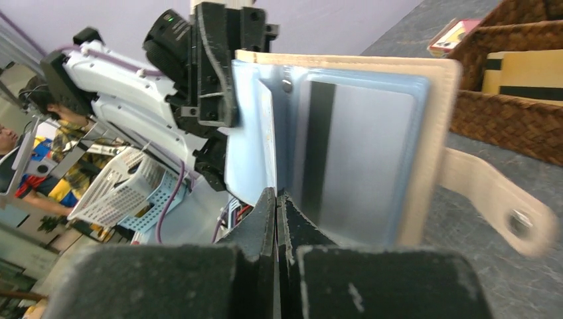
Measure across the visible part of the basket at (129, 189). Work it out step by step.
Actual size: about 23.9 cm
Edge pixels: (107, 226), (155, 160)
Size in the image = sqrt((155 - 107)^2 + (226 - 160)^2) = 82 px
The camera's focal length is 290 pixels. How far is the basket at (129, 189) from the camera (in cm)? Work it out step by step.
Depth = focal length * actual size / size in the image = 290 * 23.9 / 82 = 84.5 cm
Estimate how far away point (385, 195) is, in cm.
14.2
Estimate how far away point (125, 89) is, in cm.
40.6
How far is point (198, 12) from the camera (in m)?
0.236
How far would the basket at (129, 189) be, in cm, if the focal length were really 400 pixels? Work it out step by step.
Depth = focal length * actual size / size in the image = 400 * 23.9 / 82 = 116.6 cm
